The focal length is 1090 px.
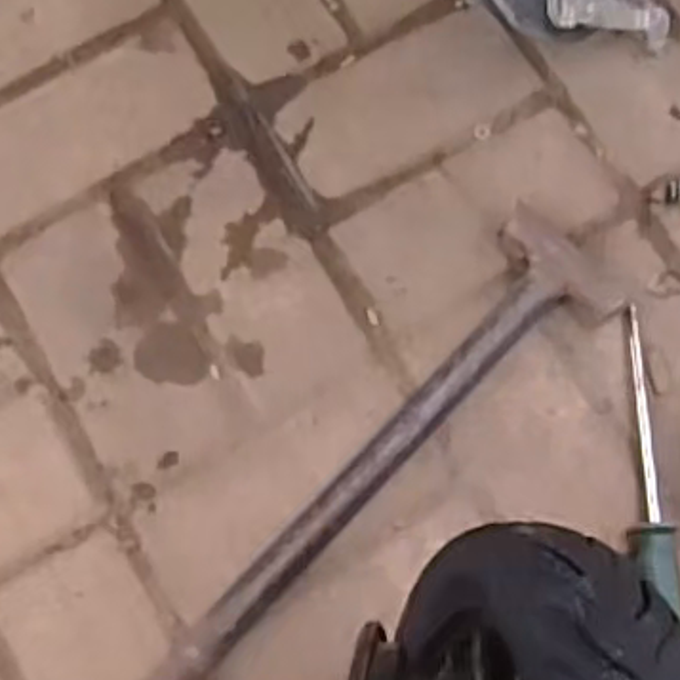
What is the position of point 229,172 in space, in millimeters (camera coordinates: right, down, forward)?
(-74, -114, 747)

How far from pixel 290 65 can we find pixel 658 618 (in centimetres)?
49.5

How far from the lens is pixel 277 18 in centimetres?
77.7

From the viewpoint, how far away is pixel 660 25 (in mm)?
746

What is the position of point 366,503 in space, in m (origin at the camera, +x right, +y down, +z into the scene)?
(0.018, 0.103, 0.681)

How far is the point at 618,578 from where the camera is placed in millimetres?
422

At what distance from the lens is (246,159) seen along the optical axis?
2.458 feet

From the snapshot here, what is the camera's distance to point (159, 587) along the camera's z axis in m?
0.681

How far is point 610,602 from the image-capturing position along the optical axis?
1.322 feet

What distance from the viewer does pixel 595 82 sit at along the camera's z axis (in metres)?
0.760

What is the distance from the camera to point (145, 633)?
2.205ft

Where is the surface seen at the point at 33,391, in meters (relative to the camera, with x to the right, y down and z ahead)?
(-0.196, 0.033, 0.710)

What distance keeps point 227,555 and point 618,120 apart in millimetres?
396

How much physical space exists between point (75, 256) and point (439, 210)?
9.69 inches

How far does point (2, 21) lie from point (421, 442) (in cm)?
42.2

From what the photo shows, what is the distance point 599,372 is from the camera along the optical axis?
27.70 inches
